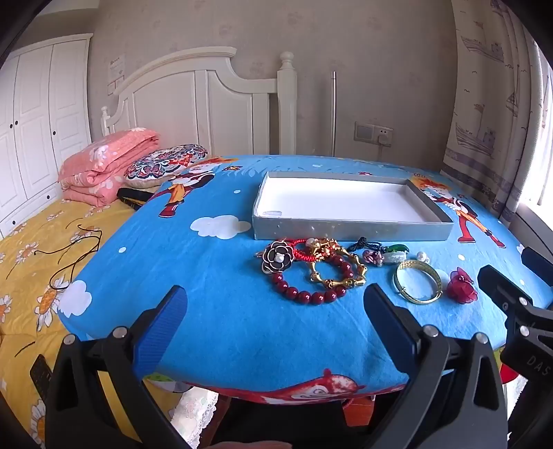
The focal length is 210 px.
**Tell me the width of the black flower brooch at x=277, y=256 in the real world. Roughly is fine.**
Best guess: 30mm.

**Distance between the pink quilt at x=116, y=153 and the patterned cushion at x=156, y=167 please
Roughly is fine.**
Roughly 409mm.

**Hey, which is nearer the camera, the black flower brooch at x=277, y=256 or the pink quilt at x=116, y=153?**
It looks like the black flower brooch is nearer.

**Please tell me the depth of the patterned cushion at x=156, y=167 as seen from the camera. Roughly is fine.**
Maybe 665mm.

